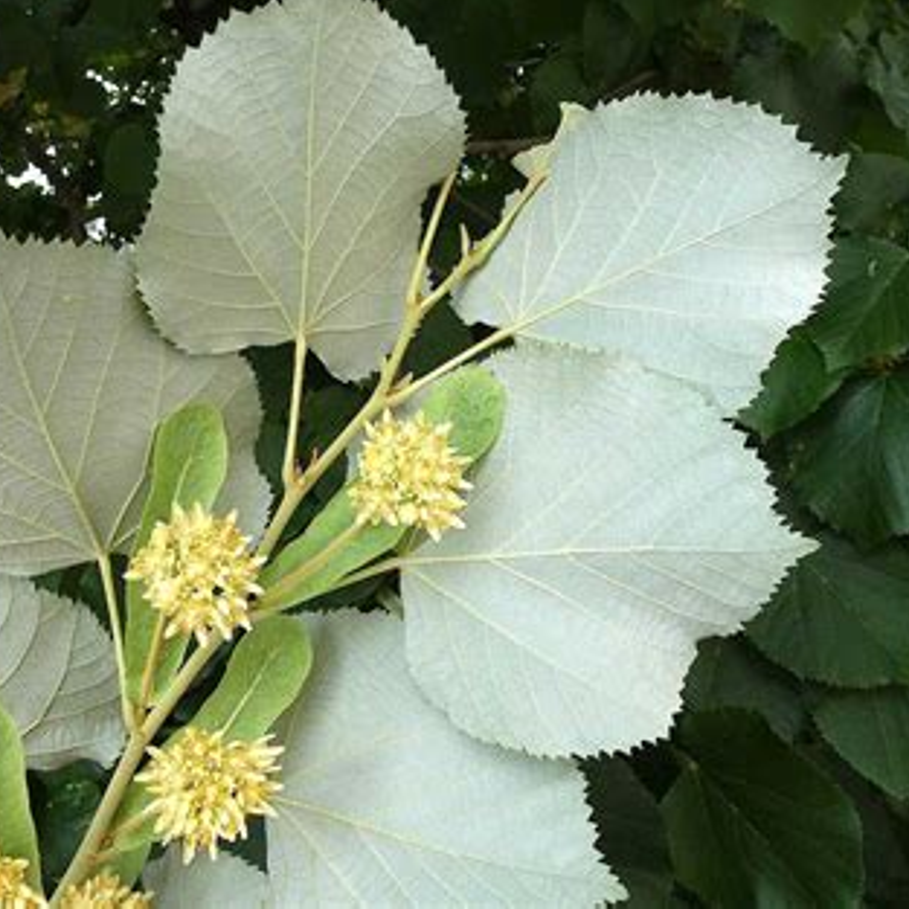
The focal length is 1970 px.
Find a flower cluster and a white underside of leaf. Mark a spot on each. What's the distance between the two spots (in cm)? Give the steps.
Flower cluster: pixel (210, 788), depth ≈ 43.7 cm
White underside of leaf: pixel (15, 408), depth ≈ 47.3 cm
Gap in the image plane ≈ 9.8 cm
Depth gap = 47.3 - 43.7 = 3.6 cm
Total distance = √(gap in the image plane² + depth gap²) = √(9.8² + 3.6²) = 10.4 cm
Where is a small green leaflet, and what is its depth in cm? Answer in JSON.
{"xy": [169, 489], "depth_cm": 46.1}
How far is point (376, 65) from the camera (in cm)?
47.2
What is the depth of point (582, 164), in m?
0.490
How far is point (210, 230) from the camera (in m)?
0.476
